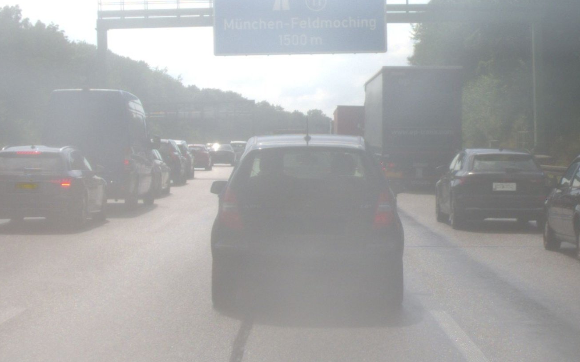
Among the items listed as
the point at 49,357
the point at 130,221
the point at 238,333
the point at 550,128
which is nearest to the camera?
the point at 49,357

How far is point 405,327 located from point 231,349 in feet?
6.34

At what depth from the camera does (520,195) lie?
25702mm

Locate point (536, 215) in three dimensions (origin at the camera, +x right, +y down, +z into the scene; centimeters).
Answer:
(418, 59, 2583)

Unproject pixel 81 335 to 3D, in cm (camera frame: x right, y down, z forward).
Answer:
(-163, 120, 1195)

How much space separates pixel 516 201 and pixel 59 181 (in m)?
7.67

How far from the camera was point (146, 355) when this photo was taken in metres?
10.6

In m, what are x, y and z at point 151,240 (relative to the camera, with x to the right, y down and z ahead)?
(-2.14, 0.92, 23.55)

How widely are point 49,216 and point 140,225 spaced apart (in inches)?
91.3

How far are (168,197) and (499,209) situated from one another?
13.5 m

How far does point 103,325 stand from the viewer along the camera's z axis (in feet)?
41.7

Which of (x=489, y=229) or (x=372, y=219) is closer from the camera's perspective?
(x=372, y=219)

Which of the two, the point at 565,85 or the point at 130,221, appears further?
the point at 565,85

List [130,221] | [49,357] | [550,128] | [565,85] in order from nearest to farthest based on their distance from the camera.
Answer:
1. [49,357]
2. [130,221]
3. [550,128]
4. [565,85]

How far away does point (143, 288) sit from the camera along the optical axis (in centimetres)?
1575

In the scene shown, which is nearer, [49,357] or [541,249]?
[49,357]

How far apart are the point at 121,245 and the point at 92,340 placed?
1066cm

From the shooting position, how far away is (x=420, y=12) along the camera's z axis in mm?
70164

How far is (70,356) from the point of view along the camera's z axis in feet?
35.3

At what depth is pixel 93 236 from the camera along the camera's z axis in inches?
1005

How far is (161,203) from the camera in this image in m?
32.7

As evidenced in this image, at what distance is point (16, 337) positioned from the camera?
38.7ft

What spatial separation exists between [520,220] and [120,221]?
7.66 meters
